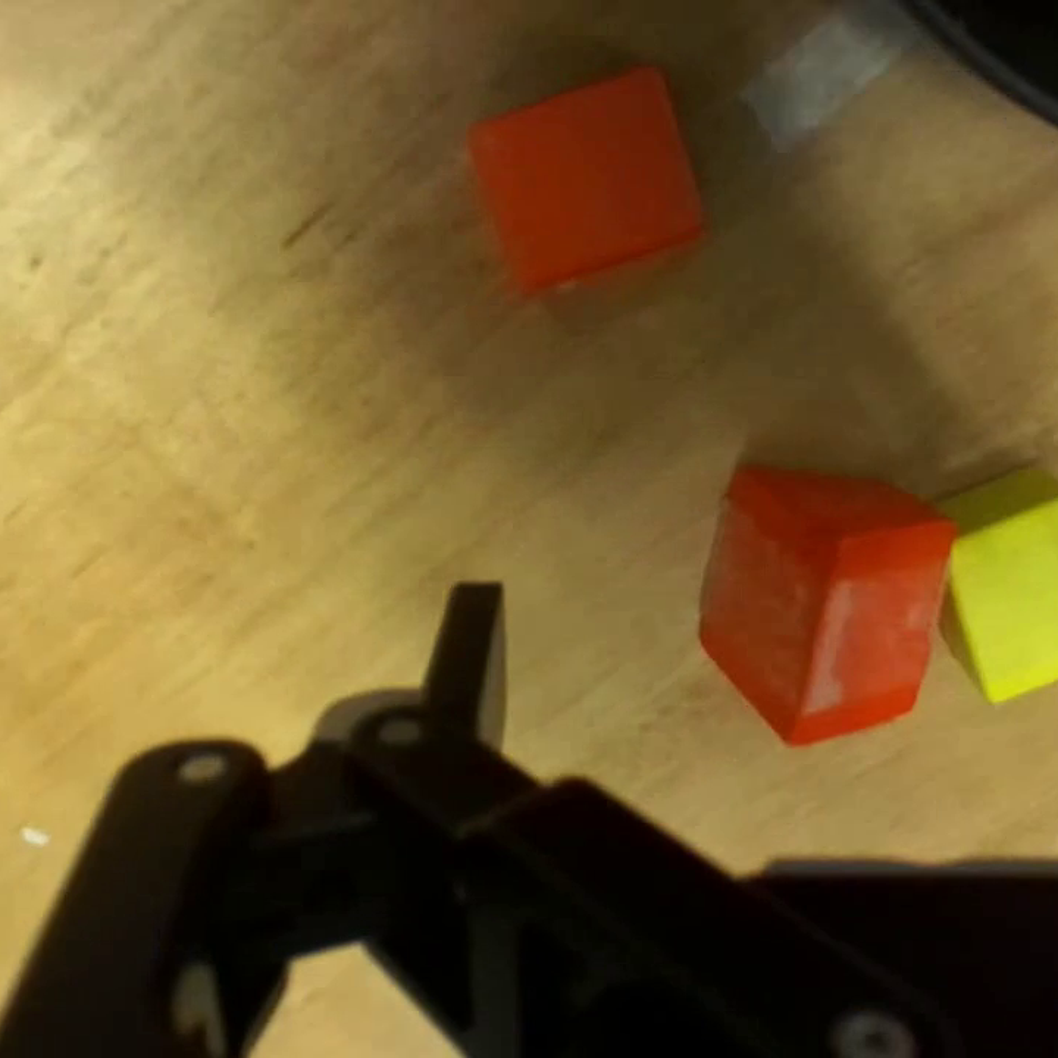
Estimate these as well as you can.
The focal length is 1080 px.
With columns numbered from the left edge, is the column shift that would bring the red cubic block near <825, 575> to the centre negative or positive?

negative

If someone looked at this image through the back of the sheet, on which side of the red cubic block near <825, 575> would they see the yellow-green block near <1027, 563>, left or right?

left

